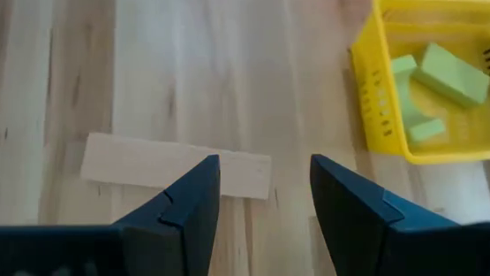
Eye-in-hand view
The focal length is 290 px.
Input: Give me the fingertip distance to the light green block at (423, 126).
Output: Around 152 mm to the light green block at (423, 126).
Input: What's the straight-line gap from fingertip to the slotted yellow plastic bin at (466, 22)?
Output: 227 mm in a straight line.
